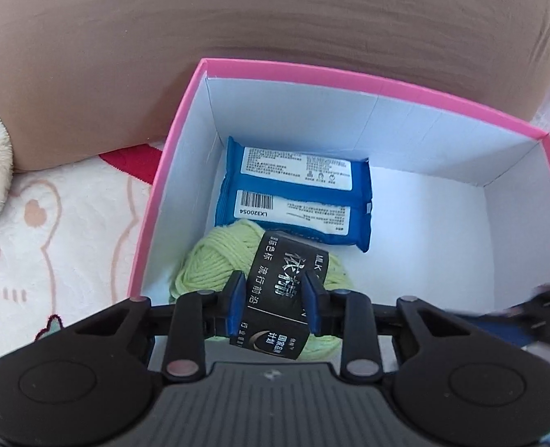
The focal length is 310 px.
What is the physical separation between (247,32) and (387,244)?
19.3 cm

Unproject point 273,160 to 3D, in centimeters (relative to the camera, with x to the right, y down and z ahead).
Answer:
(-0.1, -5.0, 24.0)

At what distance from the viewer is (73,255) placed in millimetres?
224

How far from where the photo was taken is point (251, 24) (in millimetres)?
173

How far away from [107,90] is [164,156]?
11.0cm

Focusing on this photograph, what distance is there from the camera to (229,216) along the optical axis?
8.59 inches

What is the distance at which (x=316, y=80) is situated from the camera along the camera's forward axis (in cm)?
18.2

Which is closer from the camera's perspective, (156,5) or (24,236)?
(156,5)

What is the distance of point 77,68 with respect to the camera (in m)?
0.17

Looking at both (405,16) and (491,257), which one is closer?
(405,16)

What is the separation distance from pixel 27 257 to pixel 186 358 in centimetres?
25.6

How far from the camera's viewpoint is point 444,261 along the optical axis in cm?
23.9

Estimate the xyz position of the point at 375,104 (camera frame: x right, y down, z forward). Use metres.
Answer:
(0.070, -0.082, 0.193)

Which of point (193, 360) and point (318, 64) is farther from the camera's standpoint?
point (318, 64)

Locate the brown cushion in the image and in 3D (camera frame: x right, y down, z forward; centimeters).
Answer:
[226,57], at (-3.3, -11.5, 18.9)

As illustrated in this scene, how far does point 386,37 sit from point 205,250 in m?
0.19

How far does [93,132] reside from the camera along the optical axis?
8.71 inches

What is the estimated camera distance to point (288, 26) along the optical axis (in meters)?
0.18
